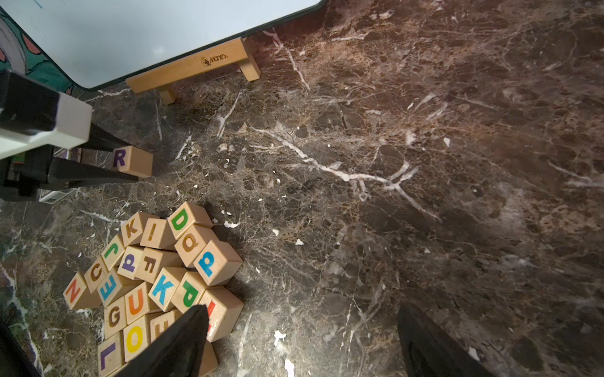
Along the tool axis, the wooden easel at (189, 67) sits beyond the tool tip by 24.8 cm.
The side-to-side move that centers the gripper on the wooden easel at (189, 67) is 14.3 cm left.
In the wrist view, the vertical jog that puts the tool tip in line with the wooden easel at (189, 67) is 10.3 cm up.
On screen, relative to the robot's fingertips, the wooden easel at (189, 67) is higher.
